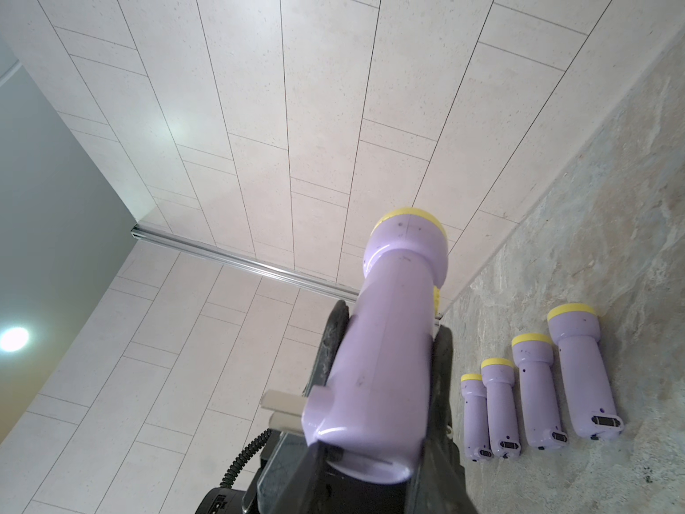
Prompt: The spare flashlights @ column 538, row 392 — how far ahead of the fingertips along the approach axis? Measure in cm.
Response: Around 20.2cm forward.

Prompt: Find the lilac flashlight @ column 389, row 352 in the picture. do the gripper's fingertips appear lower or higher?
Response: The gripper's fingertips are lower in the picture.

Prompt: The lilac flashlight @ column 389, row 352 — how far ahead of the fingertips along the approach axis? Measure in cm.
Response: Around 2.3cm forward.

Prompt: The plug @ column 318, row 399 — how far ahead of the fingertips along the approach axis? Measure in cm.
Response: Around 1.0cm forward.

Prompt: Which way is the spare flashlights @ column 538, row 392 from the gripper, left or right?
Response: Right, as far as I can tell.

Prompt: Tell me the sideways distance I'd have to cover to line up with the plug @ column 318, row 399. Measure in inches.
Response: Probably 0.7in to the left.

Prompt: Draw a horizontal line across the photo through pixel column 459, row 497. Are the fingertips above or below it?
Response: The fingertips appear above pixel column 459, row 497 in the photo.

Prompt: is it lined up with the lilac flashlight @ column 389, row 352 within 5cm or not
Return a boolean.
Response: True

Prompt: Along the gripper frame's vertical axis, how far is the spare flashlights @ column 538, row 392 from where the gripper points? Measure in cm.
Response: Move 17.8cm down.

